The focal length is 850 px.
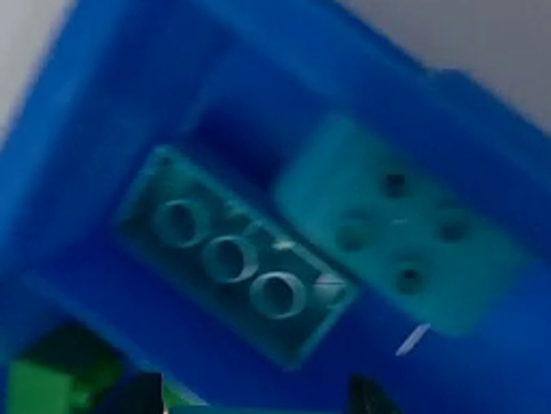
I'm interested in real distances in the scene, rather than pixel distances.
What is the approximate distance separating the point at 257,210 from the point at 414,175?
44 mm

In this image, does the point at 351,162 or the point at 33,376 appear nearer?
the point at 351,162

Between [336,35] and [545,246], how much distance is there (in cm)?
5.2

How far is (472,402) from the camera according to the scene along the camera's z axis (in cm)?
23.7

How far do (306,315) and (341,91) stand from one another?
0.09m

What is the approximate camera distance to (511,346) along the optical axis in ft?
0.76

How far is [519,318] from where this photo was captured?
228 millimetres

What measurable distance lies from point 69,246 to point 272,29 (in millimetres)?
93

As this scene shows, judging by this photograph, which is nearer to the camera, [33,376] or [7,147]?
[7,147]

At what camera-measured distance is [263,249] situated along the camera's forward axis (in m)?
0.22

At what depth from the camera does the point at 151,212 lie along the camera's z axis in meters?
0.23

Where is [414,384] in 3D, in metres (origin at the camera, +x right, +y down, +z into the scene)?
(0.040, 0.051, 0.239)

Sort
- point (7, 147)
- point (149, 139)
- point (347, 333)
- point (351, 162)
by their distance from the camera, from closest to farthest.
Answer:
1. point (7, 147)
2. point (351, 162)
3. point (149, 139)
4. point (347, 333)

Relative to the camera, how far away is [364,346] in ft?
0.79

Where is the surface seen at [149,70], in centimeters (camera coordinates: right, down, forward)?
(-2.7, -2.9, 18.7)

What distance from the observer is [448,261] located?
0.20m

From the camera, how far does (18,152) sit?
6.61 inches

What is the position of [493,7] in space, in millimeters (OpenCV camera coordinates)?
(56, -50, 219)

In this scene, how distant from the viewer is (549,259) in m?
0.15

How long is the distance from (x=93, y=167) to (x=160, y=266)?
4.2 cm

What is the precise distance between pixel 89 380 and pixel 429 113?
0.14 m

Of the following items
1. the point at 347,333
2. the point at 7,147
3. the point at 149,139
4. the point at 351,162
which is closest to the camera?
the point at 7,147

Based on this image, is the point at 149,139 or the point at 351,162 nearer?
the point at 351,162
